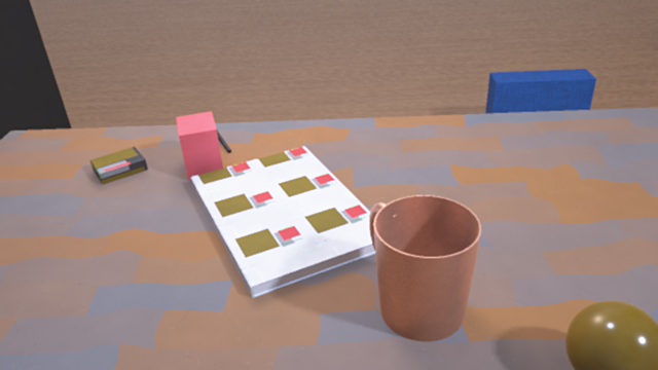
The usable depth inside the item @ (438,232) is 0.086 meters.
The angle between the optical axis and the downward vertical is 58 deg.
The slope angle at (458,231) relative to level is 87 deg.
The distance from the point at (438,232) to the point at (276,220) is 0.185 meters.
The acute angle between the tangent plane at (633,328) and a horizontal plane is 20 deg.
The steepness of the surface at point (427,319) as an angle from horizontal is 86 deg.
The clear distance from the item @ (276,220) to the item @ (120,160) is 0.084 meters.
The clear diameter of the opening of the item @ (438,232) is 0.082 meters.
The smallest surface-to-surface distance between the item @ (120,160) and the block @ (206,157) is 0.049 meters.
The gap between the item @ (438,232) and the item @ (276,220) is 0.024 meters.
